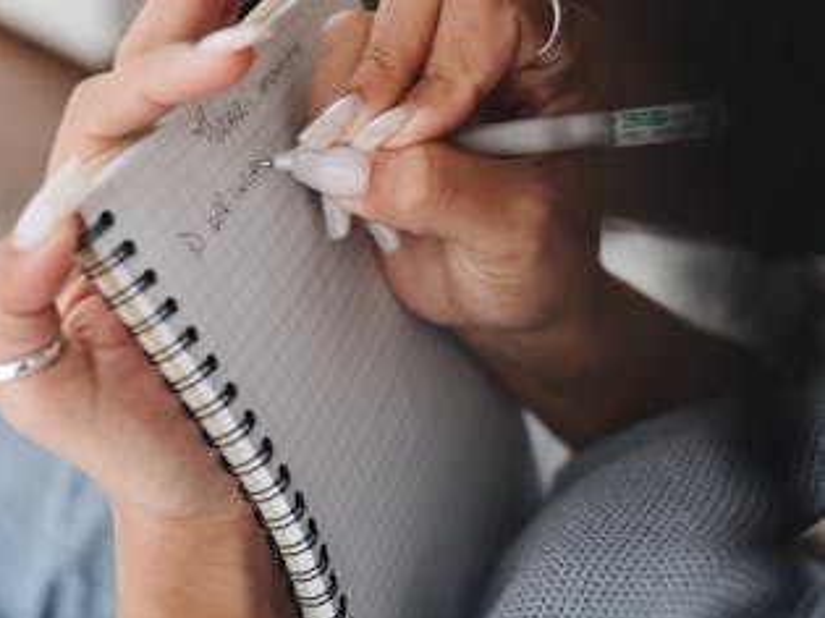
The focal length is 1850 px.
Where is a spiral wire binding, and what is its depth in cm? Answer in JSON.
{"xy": [252, 480], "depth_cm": 43.7}
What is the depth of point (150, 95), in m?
0.412
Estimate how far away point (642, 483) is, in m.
0.495
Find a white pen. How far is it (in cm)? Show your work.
Location: (582, 129)
Endpoints: (263, 161), (724, 119)
Span in the image = sqrt((724 - 263)**2 + (161 - 119)**2) = 463 px
Physical span ~ 11.3 cm
Depth = focal length * physical span / span in the image = 1850 * 11.3 / 463 = 45.2 cm
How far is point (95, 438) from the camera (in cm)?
47.0
